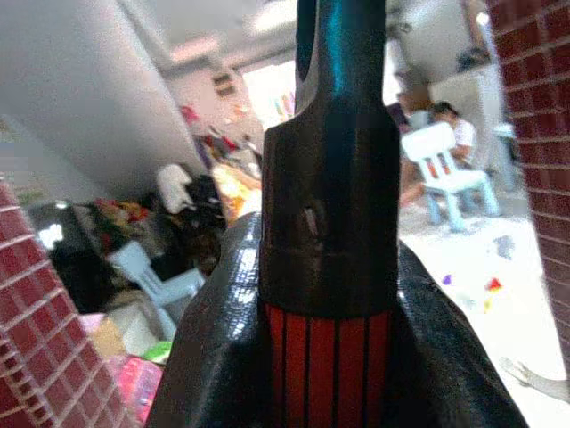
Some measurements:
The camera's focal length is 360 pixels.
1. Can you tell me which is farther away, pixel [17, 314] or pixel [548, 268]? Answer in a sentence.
When pixel [17, 314] and pixel [548, 268] are compared by camera distance, the farther is pixel [548, 268].
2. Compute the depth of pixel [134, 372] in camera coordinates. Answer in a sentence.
Pixel [134, 372] lies at roughly 91.6 cm from the camera.
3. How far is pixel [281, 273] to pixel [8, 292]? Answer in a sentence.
A straight line from pixel [281, 273] to pixel [8, 292] would be 60.0 cm long.
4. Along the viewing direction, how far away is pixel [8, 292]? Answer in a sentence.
By my estimate, pixel [8, 292] is 50.0 cm from the camera.
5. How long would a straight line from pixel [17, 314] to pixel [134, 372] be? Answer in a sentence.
A string stretched from pixel [17, 314] to pixel [134, 372] would measure 49.6 cm.
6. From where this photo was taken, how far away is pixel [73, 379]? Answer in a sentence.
Pixel [73, 379] is at a depth of 56.3 cm.
